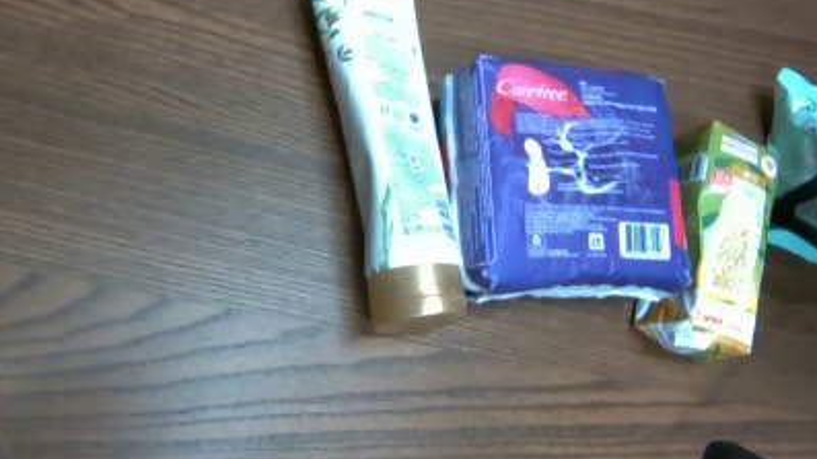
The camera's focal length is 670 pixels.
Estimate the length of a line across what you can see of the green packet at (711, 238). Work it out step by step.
Physical span: about 13.8 cm
Edges: (688, 353), (733, 131)
Apparent span = sqrt((733 - 688)^2 + (353 - 131)^2) = 227 px
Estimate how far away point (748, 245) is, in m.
0.386
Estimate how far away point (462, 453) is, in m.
0.354
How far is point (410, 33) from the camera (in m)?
0.382
